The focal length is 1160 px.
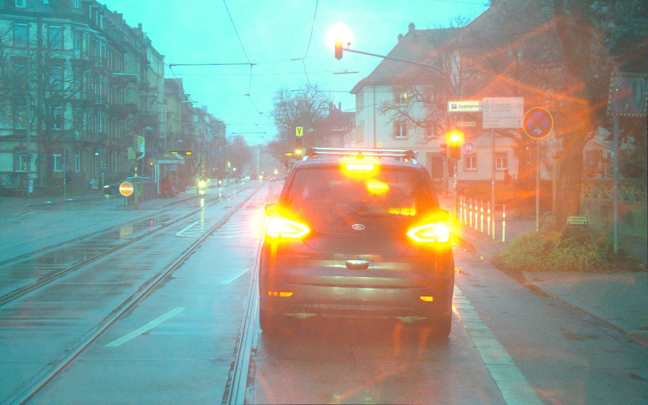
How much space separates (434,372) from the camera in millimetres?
9406

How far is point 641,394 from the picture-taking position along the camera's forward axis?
28.9ft

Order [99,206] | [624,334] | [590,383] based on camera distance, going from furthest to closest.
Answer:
[99,206], [624,334], [590,383]

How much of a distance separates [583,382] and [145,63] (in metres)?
44.7

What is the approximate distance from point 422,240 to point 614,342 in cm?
270

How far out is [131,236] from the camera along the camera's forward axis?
171ft

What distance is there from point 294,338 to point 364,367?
2.22ft

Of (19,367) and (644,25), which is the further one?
(644,25)

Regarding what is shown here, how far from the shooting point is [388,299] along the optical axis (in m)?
10.3

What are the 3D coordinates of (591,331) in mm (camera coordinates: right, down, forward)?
(2863, 1401, 12272)

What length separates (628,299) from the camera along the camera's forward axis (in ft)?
50.7

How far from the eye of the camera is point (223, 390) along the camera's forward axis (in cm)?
836

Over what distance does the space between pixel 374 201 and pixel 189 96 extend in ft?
140

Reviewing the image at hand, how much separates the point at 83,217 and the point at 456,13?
20566 millimetres

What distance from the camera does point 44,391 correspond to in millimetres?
8292

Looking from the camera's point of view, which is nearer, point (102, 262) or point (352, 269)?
point (352, 269)

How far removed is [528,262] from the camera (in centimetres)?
1963

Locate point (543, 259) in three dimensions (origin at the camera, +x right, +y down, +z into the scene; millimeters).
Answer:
(3730, 1012, 19479)

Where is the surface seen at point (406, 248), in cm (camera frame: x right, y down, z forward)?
(76, 45, 1039)

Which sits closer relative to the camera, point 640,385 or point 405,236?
point 640,385

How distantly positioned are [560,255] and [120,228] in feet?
115

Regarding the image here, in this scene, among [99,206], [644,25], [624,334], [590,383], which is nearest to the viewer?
[590,383]

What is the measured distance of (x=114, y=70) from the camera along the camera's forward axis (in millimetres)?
51920
